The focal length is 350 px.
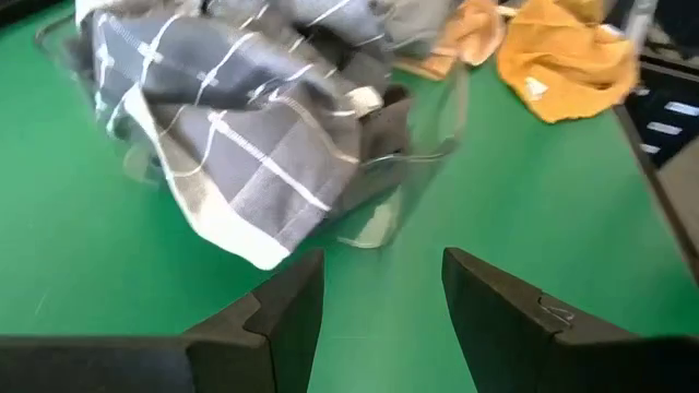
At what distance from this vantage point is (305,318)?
0.260ft

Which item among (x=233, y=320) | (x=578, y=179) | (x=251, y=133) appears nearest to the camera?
(x=233, y=320)

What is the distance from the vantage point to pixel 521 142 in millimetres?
395

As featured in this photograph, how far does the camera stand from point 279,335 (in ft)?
0.202

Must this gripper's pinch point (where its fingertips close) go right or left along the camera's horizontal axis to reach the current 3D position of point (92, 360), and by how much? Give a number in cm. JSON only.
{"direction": "left", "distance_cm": 3.6}

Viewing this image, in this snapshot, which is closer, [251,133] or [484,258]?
[251,133]

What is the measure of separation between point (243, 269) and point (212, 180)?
9.0 cm

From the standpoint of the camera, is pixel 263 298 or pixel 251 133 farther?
pixel 251 133

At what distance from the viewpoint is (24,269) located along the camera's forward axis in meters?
0.219

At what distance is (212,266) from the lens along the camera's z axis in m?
0.242

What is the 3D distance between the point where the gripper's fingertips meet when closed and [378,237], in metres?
0.171

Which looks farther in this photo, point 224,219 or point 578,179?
point 578,179

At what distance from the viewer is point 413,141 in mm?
365

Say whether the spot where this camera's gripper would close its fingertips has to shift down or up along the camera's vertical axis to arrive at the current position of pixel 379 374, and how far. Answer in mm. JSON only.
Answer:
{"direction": "down", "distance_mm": 88}

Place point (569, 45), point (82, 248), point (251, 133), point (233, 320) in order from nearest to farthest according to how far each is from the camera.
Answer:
1. point (233, 320)
2. point (251, 133)
3. point (82, 248)
4. point (569, 45)

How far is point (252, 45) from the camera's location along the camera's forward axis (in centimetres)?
17.7

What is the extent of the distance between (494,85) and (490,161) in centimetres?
15.7

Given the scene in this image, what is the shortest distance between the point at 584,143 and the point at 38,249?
527 mm

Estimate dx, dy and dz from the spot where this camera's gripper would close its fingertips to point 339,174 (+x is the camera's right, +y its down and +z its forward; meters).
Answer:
(-0.017, -0.033, 0.077)

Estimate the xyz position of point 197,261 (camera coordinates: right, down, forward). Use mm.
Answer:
(-107, 42, 242)

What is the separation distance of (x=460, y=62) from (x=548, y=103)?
0.126m

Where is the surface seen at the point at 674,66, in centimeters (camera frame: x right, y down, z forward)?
(52.8, -22.1, 57.5)

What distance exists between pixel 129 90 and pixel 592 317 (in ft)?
0.720

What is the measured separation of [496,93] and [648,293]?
10.94 inches

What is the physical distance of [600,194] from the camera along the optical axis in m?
0.361

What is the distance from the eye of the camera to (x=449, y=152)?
0.362 m

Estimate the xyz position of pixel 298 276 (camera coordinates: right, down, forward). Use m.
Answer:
(-0.013, 0.018, 0.083)
